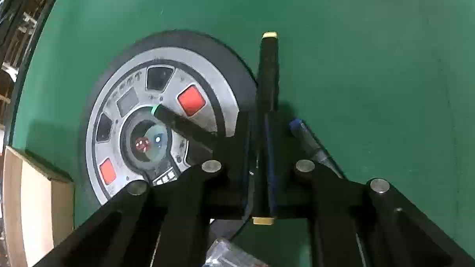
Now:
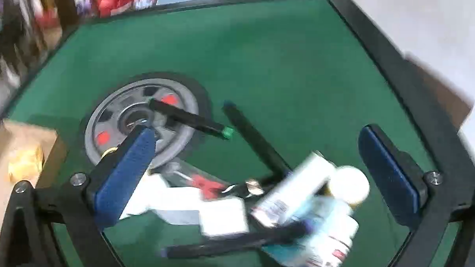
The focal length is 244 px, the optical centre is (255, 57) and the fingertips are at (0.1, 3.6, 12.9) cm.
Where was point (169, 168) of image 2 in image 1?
[214, 254]
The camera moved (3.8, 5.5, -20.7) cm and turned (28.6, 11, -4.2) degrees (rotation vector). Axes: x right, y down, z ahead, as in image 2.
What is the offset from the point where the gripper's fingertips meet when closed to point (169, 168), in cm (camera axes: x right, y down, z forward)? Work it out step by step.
Match in image 1: (214, 254)
Lens distortion: too large to triangulate
Estimated depth ≈ 25.6 cm
Right of the camera ≈ -10.3 cm
Down from the camera ≈ 13.2 cm
From the fingertips = (right, down, depth) - fingertips = (-10.3, 13.2, 25.6) - (0.1, 3.6, 12.9) = (-10.4, 9.6, 12.7) cm
Between the fingers? no
